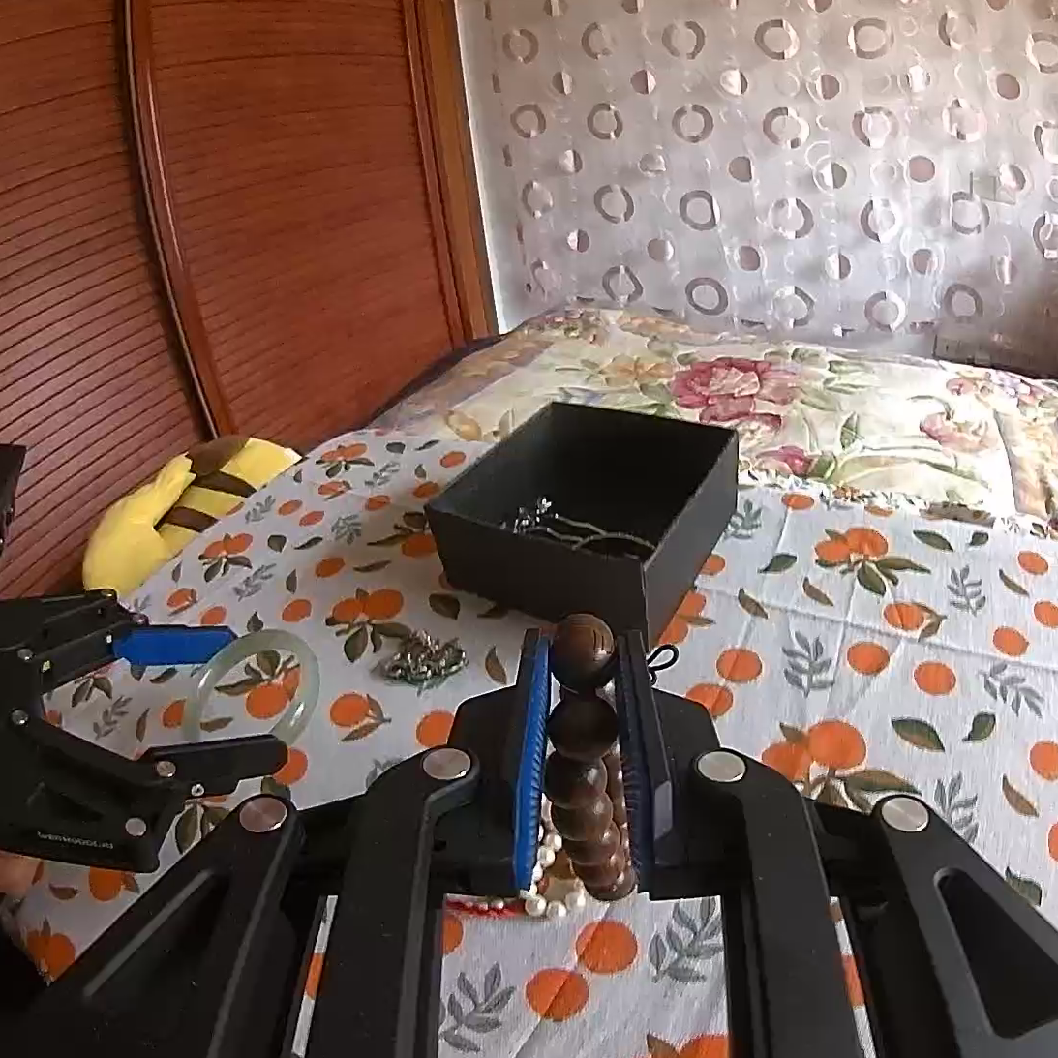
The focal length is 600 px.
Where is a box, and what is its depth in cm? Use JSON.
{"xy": [652, 476], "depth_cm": 35.9}
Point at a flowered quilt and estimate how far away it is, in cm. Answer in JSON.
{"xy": [916, 429], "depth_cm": 94.4}
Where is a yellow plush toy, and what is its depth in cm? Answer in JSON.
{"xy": [200, 485], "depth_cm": 60.1}
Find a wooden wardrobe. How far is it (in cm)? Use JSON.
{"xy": [136, 127], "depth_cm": 57.4}
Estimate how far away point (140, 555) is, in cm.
49.3
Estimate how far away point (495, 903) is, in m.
0.176
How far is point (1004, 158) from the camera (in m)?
1.298
